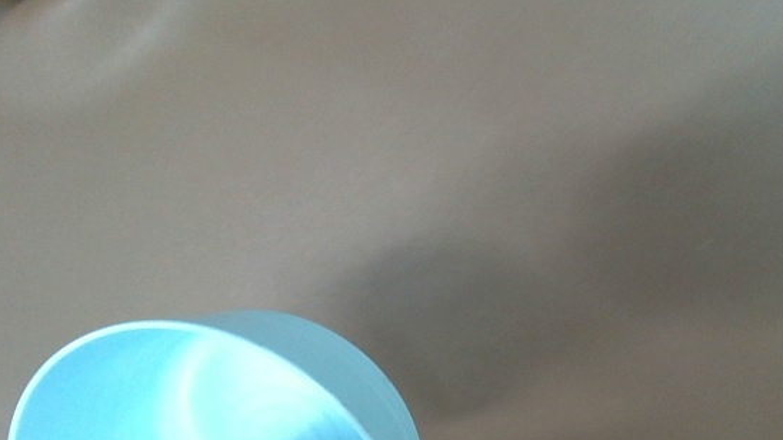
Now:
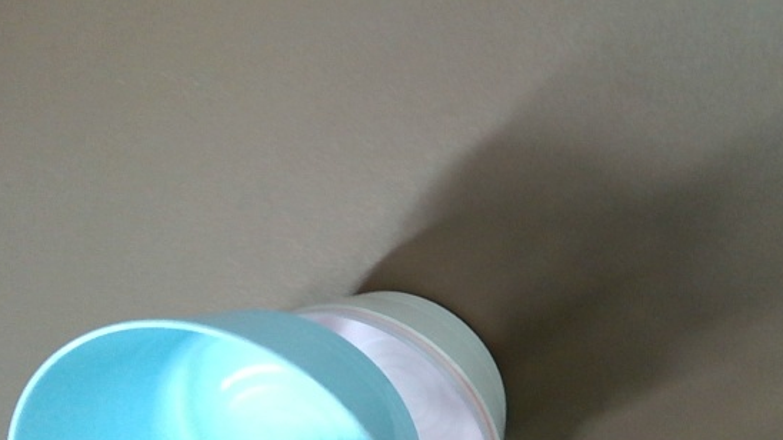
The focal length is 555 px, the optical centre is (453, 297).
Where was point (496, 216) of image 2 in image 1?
hidden
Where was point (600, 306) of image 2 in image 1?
hidden
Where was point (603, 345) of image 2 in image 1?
out of view
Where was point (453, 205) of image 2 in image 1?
hidden
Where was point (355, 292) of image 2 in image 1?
hidden
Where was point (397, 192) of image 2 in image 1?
hidden
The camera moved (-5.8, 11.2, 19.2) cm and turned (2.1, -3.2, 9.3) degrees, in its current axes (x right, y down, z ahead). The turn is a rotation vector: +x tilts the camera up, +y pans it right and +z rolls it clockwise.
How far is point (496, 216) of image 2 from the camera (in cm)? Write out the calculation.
In image 1: hidden, so can't triangulate
Estimated depth ≈ 22.9 cm
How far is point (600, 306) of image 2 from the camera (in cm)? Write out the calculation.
In image 1: hidden, so can't triangulate
Estimated depth ≈ 22.6 cm
